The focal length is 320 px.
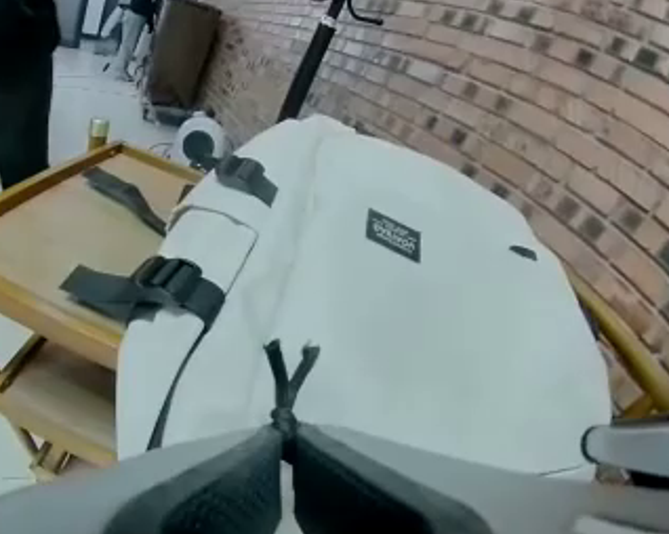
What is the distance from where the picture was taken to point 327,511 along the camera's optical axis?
0.081m

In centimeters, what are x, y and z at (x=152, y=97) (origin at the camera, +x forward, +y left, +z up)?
(226.9, 151.4, 148.4)

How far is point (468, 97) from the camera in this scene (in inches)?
29.79

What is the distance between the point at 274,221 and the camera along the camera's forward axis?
0.750 feet

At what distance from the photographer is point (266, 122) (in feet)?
5.094

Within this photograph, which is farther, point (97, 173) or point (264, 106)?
point (264, 106)

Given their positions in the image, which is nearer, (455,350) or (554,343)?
(455,350)

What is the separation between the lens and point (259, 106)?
1613 mm

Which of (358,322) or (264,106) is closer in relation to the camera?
(358,322)

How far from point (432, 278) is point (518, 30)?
2.686ft

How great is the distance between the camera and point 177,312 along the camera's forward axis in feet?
0.524

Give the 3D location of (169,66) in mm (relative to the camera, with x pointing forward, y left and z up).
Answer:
(2164, 1314, 1696)

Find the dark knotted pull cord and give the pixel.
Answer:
(285, 408)

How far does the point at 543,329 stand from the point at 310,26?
157.2 cm

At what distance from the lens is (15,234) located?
6.83 inches

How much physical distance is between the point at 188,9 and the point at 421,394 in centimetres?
300.0

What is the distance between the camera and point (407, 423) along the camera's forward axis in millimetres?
158

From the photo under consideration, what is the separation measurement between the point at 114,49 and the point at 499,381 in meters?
5.043
